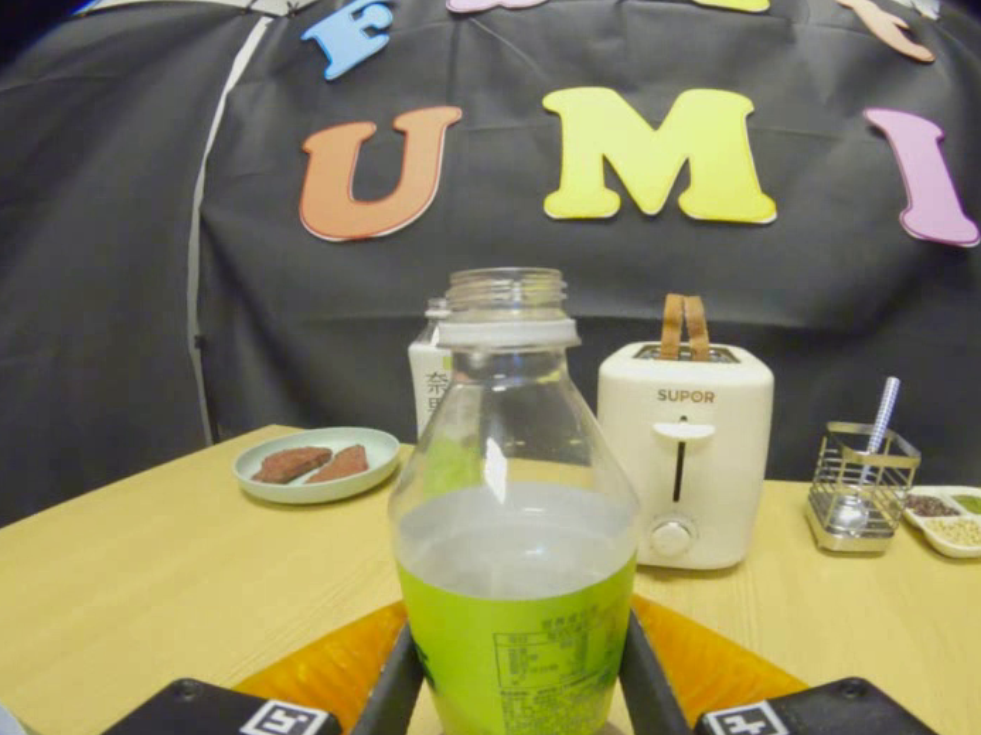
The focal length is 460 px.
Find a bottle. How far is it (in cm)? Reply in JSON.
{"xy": [510, 503], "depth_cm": 9.7}
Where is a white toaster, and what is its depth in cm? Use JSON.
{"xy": [680, 408], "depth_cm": 29.0}
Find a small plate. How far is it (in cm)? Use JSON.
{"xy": [296, 493], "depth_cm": 41.4}
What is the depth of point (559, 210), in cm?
54.1
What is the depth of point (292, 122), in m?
0.591
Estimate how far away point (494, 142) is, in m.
0.535
